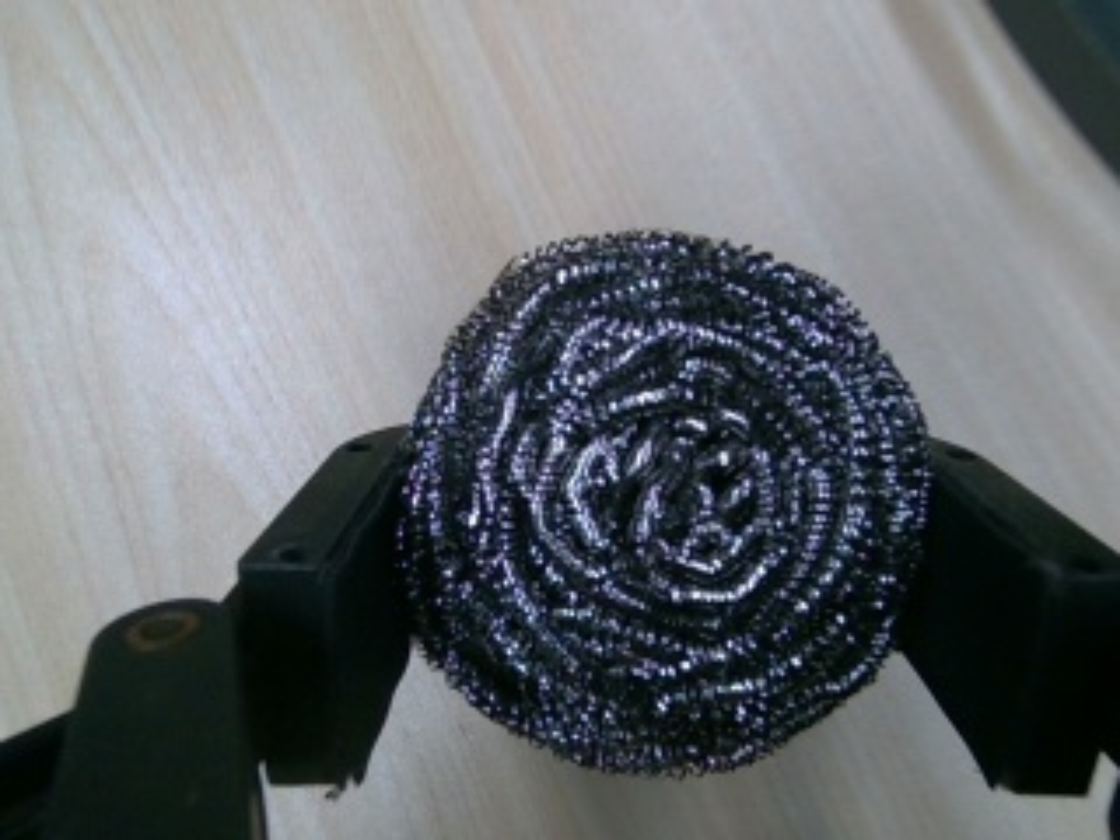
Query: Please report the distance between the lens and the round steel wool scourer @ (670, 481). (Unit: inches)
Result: 2.5 in
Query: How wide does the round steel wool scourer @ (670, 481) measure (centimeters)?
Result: 4.8 cm
